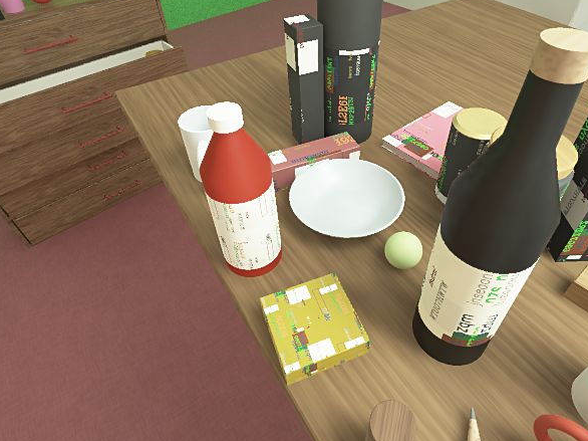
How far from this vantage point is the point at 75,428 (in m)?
1.246

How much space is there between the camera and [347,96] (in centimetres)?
57.7

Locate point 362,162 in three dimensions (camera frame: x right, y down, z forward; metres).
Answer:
(0.099, -0.083, 0.562)

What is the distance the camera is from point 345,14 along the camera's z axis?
495 millimetres

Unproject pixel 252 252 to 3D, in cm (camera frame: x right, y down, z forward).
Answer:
(-4.3, 3.4, 44.4)

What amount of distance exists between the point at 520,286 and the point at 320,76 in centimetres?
39.2

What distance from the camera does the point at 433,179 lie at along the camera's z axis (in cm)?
57.2

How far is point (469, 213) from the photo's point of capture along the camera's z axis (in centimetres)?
26.3

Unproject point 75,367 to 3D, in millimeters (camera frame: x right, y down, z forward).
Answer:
(-694, 469, 1377)

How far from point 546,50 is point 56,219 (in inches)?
74.86

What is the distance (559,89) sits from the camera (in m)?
0.199

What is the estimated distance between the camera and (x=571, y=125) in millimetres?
644

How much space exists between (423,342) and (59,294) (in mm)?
1553

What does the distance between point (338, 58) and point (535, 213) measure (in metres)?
0.378

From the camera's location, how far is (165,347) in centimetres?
139.9

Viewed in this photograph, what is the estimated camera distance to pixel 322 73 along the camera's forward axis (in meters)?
0.561
